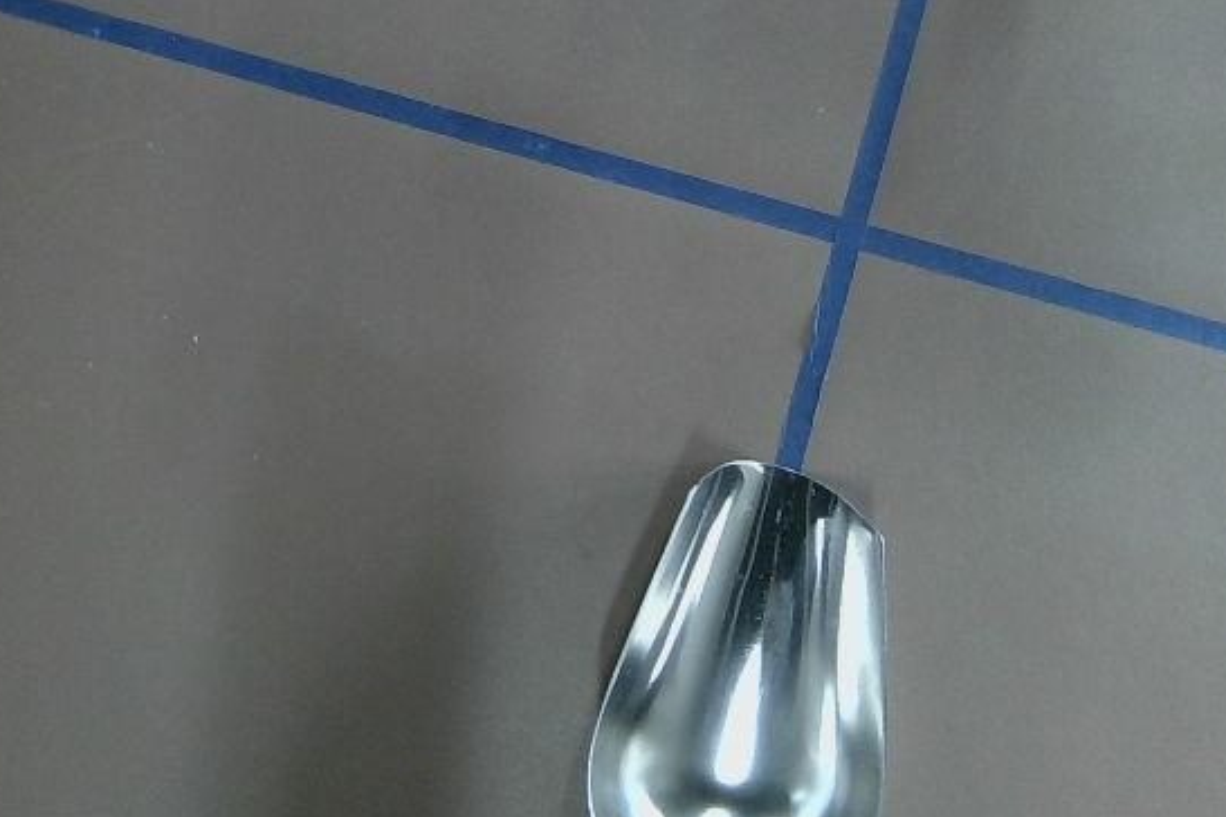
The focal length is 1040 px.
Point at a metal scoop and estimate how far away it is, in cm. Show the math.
Pixel: (746, 665)
Endpoints: (625, 640), (885, 640)
Size in the image = 885 − 625 = 260 px
Actual size ≈ 9.1 cm
Depth = focal length × actual size ÷ size in the image = 1040 × 9.1 ÷ 260 = 36.4 cm
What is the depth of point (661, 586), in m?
0.36
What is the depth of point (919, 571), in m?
0.38
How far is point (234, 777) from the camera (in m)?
0.37
